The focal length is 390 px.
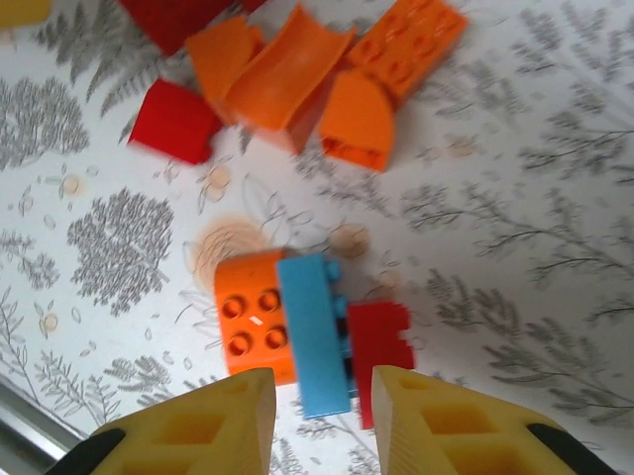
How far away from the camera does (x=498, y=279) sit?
179mm

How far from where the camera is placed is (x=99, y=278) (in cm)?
19.6

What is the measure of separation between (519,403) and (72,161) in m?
0.252

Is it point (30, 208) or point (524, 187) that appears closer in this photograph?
point (524, 187)

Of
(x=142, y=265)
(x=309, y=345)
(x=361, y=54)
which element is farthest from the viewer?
(x=142, y=265)

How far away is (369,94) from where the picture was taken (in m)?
0.161

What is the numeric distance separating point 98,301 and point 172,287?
4.0cm

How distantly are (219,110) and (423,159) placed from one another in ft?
0.325

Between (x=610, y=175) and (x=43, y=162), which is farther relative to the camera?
(x=43, y=162)

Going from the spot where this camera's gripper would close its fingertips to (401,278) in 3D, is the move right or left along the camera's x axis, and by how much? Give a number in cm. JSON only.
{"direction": "right", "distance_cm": 3.7}

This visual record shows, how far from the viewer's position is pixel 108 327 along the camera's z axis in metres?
0.194

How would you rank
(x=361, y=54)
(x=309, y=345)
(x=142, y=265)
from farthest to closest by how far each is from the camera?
(x=142, y=265) > (x=361, y=54) > (x=309, y=345)

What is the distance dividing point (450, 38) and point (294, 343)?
150mm

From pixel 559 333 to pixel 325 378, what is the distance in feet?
0.359

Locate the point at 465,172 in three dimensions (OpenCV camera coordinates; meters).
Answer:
(0.070, -0.031, 0.185)

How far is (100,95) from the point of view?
8.13 inches

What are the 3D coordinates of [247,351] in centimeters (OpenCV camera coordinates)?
(-3.1, 4.9, 16.5)

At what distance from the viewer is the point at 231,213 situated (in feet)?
0.635

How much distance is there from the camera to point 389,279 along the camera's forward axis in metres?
0.183

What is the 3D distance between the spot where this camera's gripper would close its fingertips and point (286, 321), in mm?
64

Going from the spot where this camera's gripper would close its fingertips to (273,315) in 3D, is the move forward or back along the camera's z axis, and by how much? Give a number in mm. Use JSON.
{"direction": "forward", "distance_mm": 73}

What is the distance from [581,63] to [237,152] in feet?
0.570

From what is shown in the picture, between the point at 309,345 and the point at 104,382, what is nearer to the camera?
the point at 309,345

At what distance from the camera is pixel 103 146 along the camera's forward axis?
0.203 m

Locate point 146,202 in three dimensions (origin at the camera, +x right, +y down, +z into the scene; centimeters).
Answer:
(-8.9, -1.8, 19.8)

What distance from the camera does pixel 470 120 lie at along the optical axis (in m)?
0.187

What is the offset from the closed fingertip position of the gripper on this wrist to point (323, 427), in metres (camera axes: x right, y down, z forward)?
(0.000, 0.053, 0.086)
